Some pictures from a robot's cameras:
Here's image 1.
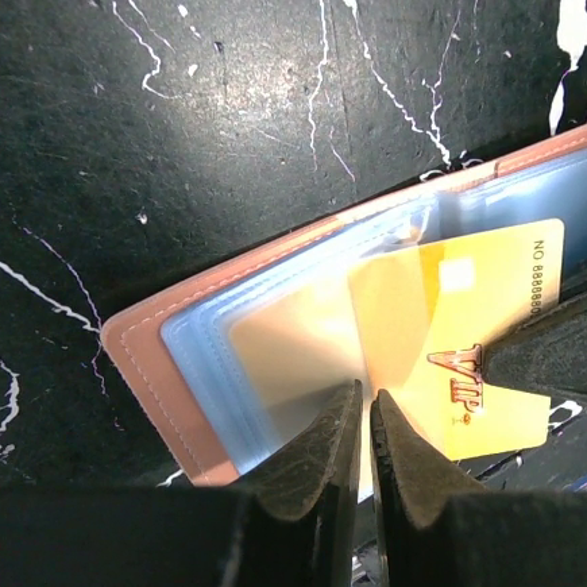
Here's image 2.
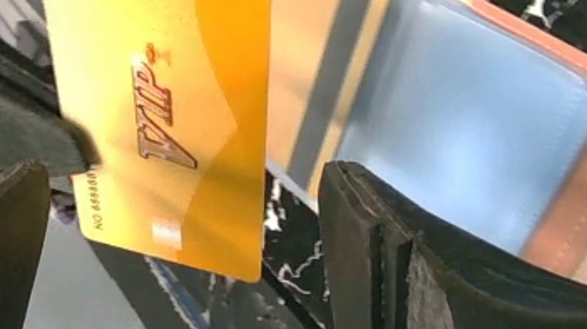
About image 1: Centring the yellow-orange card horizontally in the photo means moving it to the left.
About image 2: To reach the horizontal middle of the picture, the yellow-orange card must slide right.
